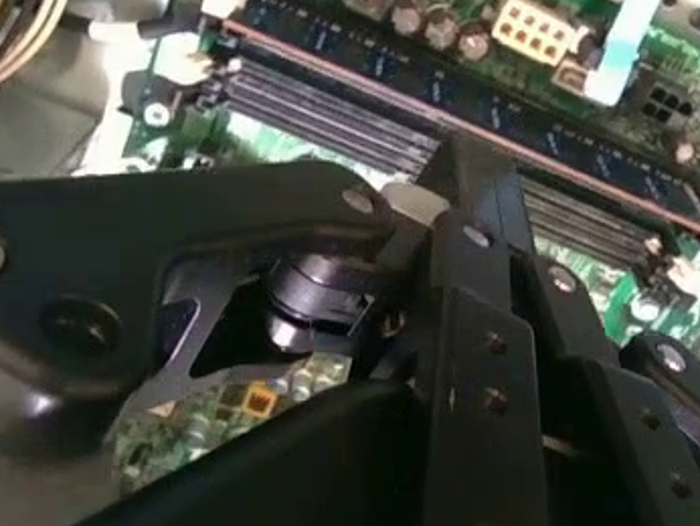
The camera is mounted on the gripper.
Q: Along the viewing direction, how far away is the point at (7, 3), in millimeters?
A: 206 millimeters.
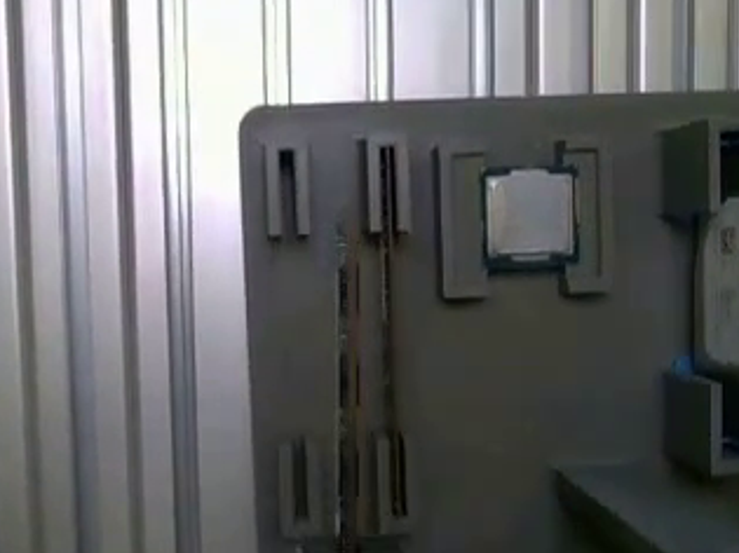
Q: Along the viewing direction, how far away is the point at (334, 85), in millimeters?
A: 355 millimeters.
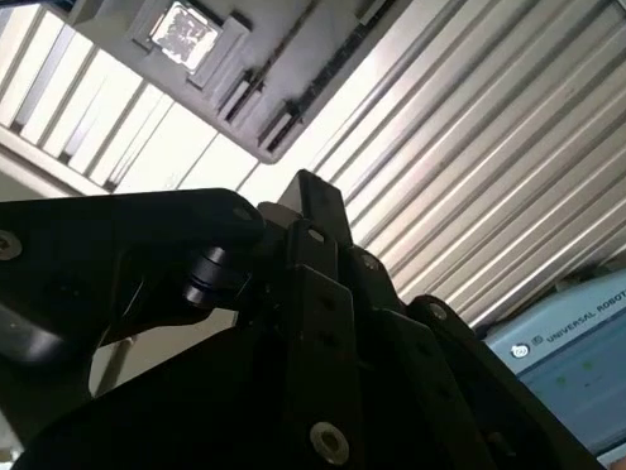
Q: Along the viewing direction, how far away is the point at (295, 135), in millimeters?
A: 369 millimeters.
